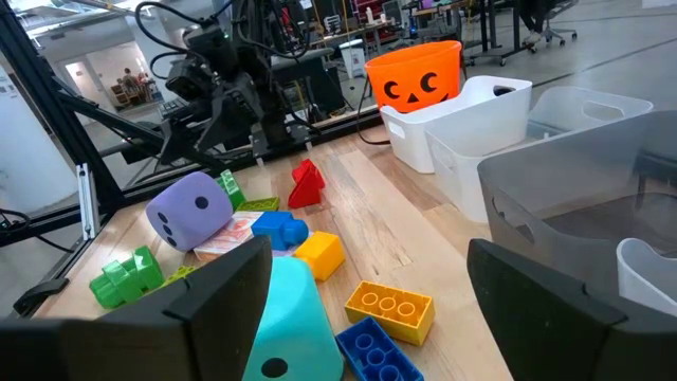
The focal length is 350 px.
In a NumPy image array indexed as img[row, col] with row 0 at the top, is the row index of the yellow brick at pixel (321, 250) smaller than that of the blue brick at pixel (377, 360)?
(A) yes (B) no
(A)

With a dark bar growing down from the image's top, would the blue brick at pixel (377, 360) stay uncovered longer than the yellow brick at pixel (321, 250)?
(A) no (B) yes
(B)

